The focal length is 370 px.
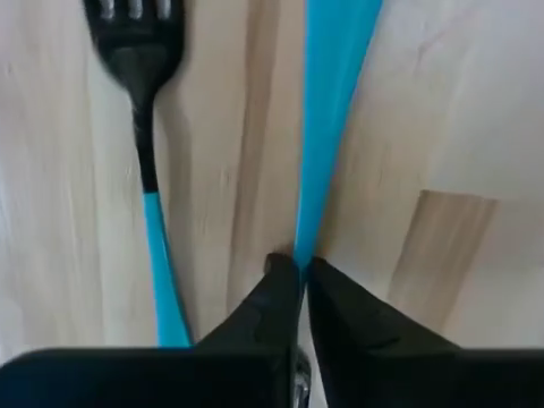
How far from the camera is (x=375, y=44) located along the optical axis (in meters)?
0.070

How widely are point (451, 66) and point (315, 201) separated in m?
0.039

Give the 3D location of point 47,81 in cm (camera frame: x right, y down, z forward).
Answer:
(-4.6, -2.5, 7.4)

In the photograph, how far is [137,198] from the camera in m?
0.085

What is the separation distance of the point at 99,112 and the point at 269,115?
0.118 feet

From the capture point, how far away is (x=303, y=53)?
70 millimetres

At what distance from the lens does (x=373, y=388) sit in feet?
0.184

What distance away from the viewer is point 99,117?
7.7 cm

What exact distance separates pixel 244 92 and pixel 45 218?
0.056m

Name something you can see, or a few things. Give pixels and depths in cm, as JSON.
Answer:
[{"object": "teal fork handle", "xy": [332, 102], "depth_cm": 7.4}]

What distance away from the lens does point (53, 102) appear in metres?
0.075

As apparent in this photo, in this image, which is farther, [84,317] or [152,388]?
[84,317]

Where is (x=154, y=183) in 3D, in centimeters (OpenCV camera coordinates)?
(-2.5, -0.4, 7.9)

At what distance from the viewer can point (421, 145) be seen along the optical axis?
3.13 inches

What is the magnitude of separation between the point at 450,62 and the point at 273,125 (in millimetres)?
37

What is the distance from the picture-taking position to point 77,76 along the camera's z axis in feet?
0.242

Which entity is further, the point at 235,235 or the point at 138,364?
the point at 235,235

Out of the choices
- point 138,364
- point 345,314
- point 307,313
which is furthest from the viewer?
point 307,313
